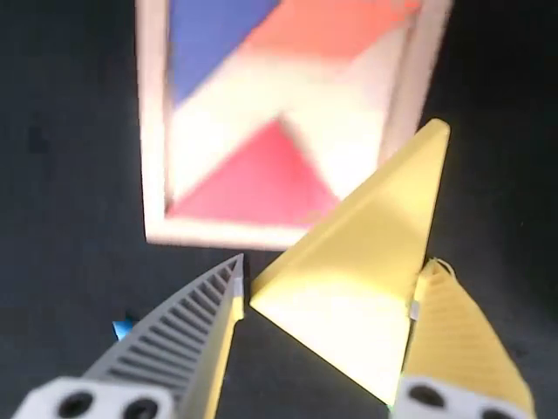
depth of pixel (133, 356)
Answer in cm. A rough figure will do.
about 8 cm
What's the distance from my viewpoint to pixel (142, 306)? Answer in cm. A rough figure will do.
about 23 cm
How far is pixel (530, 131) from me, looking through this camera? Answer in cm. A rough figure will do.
about 18 cm
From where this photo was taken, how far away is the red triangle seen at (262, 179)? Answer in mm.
about 185 mm
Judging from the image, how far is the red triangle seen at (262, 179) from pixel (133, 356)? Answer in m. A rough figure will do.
about 0.11 m
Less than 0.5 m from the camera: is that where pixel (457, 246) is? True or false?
true
